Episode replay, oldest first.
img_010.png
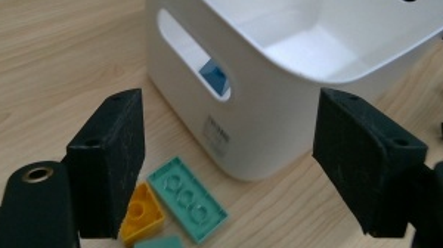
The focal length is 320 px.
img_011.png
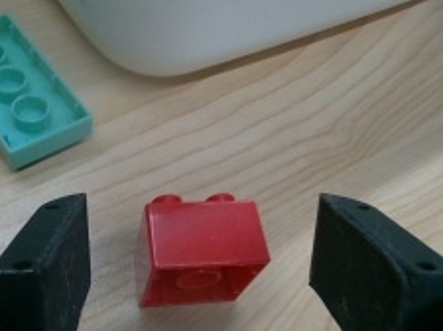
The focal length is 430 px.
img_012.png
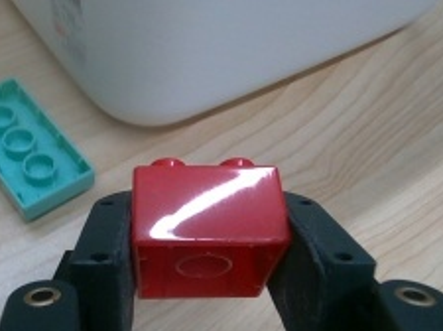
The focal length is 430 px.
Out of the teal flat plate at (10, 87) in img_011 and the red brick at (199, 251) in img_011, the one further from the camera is the teal flat plate.
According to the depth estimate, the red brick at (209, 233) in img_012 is eighty-eight millimetres from the camera.
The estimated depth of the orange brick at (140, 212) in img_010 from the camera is two hundred thirty-one millimetres.
